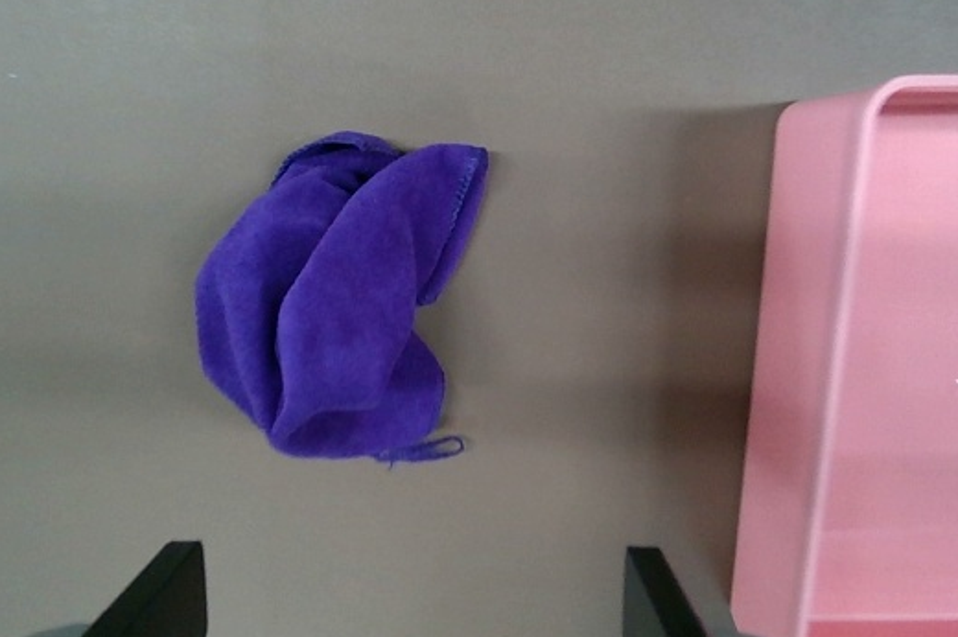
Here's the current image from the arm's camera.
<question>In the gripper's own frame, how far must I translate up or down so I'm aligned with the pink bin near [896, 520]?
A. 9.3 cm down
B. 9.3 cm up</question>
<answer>A. 9.3 cm down</answer>
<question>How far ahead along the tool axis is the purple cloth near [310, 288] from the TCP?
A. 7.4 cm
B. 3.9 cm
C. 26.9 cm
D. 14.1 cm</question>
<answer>D. 14.1 cm</answer>
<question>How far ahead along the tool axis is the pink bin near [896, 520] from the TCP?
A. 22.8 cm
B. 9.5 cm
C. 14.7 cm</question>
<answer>A. 22.8 cm</answer>
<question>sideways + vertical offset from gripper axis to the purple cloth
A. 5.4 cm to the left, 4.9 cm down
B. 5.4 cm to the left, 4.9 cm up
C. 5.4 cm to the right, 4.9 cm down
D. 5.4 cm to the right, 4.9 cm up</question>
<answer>B. 5.4 cm to the left, 4.9 cm up</answer>
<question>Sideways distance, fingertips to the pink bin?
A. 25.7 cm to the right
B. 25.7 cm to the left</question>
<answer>A. 25.7 cm to the right</answer>
